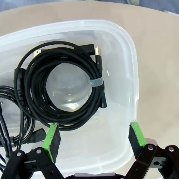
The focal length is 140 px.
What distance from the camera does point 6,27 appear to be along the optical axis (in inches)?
7.84

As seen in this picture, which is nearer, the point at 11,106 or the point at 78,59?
the point at 78,59

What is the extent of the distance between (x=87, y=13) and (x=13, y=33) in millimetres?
147

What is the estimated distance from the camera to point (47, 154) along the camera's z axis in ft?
0.33

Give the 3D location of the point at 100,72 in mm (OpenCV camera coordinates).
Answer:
(17, -26, 214)

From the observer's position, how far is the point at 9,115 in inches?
9.72

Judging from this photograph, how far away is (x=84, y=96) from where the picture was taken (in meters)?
0.26

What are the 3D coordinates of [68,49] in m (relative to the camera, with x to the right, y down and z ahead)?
(-0.032, -0.061, 0.198)

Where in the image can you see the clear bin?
[134, 82]

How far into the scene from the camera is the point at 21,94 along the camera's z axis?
198mm

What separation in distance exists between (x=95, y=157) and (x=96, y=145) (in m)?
0.10

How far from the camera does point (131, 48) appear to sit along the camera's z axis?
0.418 feet

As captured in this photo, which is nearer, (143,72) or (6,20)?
(6,20)

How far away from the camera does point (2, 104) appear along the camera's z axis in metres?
0.24

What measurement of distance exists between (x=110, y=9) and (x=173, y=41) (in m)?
0.16

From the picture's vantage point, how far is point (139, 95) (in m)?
0.28

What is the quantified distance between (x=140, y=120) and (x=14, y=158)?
0.29 meters

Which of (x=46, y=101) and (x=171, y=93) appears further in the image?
(x=171, y=93)
